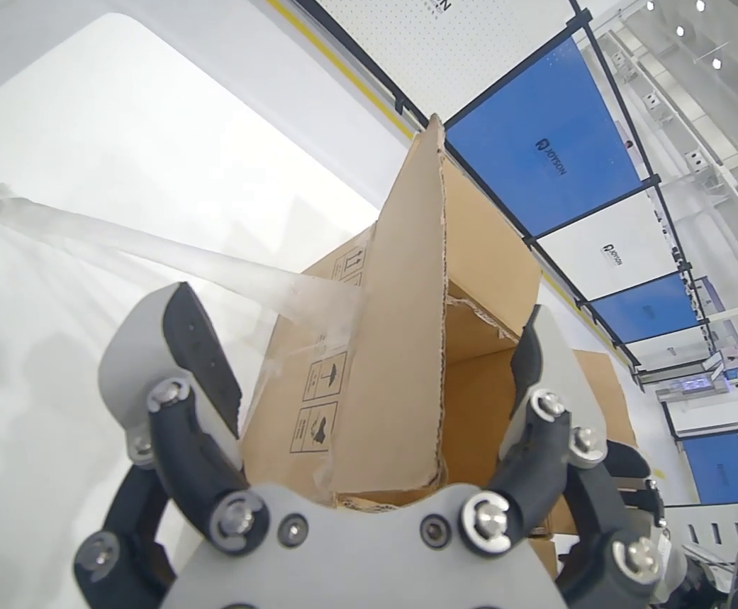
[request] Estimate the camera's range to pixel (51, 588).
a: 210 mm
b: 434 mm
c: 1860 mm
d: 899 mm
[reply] a
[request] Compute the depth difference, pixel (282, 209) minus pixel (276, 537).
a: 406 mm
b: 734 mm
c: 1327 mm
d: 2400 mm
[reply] a
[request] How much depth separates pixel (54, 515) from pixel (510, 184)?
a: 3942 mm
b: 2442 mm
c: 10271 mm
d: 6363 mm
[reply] b
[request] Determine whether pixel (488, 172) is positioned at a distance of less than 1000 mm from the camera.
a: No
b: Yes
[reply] a
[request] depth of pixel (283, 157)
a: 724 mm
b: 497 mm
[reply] b
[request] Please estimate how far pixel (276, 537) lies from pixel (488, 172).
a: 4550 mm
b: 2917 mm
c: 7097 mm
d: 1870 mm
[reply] b
